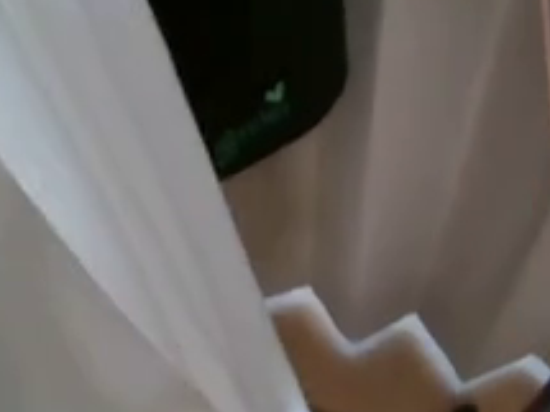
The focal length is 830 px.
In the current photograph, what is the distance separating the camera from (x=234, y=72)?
68.9 centimetres

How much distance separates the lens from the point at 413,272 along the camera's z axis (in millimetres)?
1171

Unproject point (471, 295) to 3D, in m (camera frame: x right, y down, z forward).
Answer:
(0.260, 0.119, 1.108)

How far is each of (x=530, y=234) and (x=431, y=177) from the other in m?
0.125

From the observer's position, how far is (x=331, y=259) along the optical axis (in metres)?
1.159

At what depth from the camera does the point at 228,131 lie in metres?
0.750

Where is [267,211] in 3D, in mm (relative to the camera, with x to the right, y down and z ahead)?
(-11, 7, 1086)

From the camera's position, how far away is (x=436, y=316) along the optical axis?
124.2 cm

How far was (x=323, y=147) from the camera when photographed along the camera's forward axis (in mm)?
948

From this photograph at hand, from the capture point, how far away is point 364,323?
1274mm

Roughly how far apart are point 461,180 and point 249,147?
0.981 feet

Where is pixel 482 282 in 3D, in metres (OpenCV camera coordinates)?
(0.264, 0.099, 1.070)

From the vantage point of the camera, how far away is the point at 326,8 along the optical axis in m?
0.716

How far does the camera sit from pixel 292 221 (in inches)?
44.38
